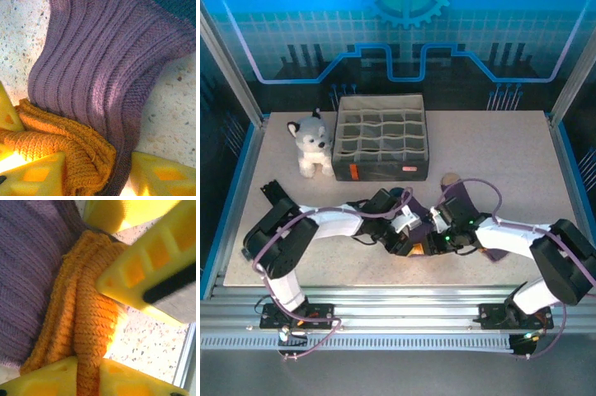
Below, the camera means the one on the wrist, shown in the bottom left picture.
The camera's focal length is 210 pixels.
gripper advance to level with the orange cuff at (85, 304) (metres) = 0.01
